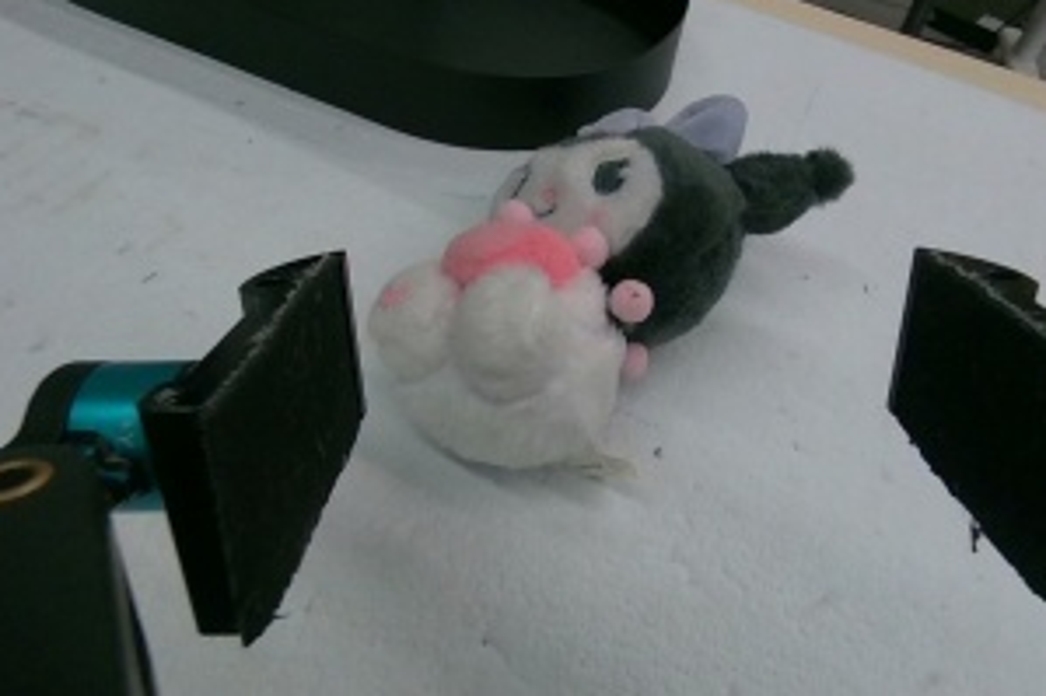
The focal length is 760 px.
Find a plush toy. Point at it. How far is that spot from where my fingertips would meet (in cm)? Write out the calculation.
Where the fingertips would meet: at (625, 383), depth ~ 11.2 cm
Plush toy: at (502, 348), depth ~ 14.7 cm
Forward = object depth - fingertip depth = 14.7 - 11.2 = 3.5 cm
Right of the fingertips ~ -2.1 cm
Down from the fingertips ~ -0.5 cm
Total distance = sqrt(forward**2 + right**2 + down**2) = sqrt(3.5**2 + (-2.1)**2 + (-0.5)**2) = 4.1 cm
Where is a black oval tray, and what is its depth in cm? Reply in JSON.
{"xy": [481, 33], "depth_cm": 32.0}
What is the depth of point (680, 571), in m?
0.17
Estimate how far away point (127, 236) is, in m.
0.22
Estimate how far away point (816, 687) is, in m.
0.16
